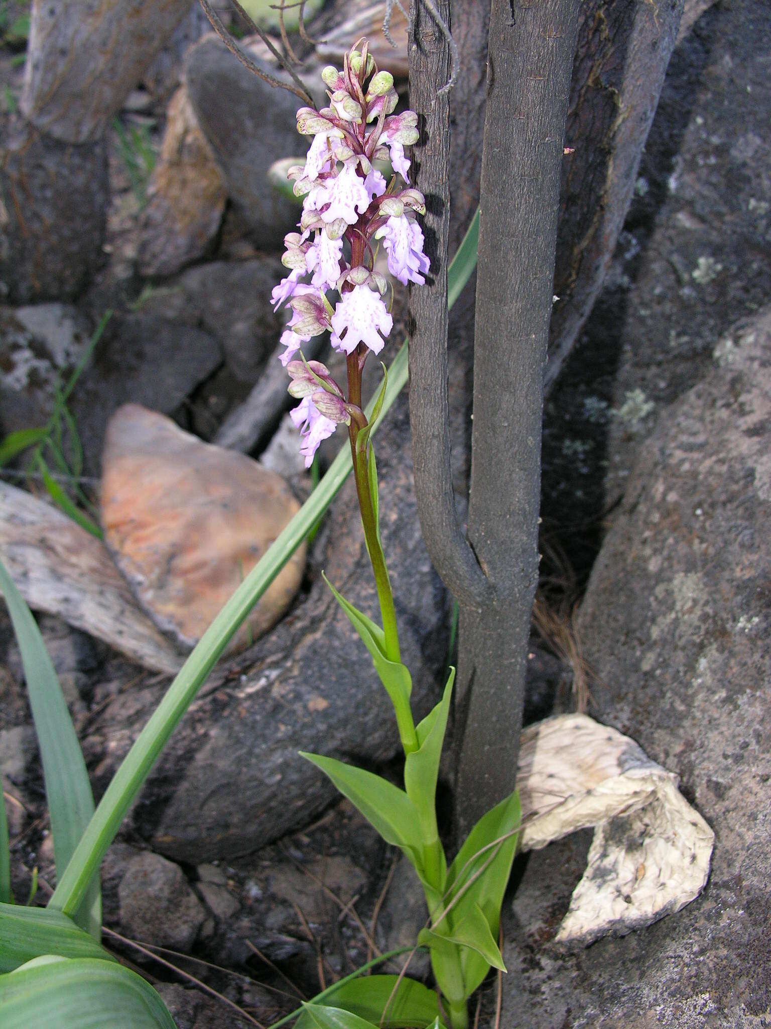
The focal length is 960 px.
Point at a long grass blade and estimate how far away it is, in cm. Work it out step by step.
Position in the image: (223, 633)
Endpoints: (53, 906), (475, 221)
Apparent span = sqrt((475 - 53)^2 + (906 - 221)^2) = 805 px
Real span: about 32.2 cm
Distance = focal length * real span / apparent span = 960 * 32.2 / 805 = 38.4 cm
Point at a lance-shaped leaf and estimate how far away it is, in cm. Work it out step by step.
Position in the image: (484, 877)
Endpoints: (468, 992), (515, 790)
Apparent span = sqrt((515 - 468)^2 + (992 - 790)^2) = 207 px
Real span: about 8.9 cm
Distance = focal length * real span / apparent span = 960 * 8.9 / 207 = 41.3 cm
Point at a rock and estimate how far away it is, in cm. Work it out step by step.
Position in the image: (298, 692)
Endpoints: (170, 852), (405, 403)
Apparent span = sqrt((405 - 170)^2 + (852 - 403)^2) = 507 px
Real span: about 27.5 cm
Distance = focal length * real span / apparent span = 960 * 27.5 / 507 = 52.1 cm
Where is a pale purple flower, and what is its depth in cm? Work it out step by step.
Position in the image: (310, 427)
Endpoints: (307, 396), (309, 466)
Apparent span = sqrt((309 - 307)^2 + (466 - 396)^2) = 70 px
Real span: about 2.5 cm
Distance = focal length * real span / apparent span = 960 * 2.5 / 70 = 34.3 cm
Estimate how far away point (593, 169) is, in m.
0.445
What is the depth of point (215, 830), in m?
0.509
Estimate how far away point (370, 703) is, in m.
0.525
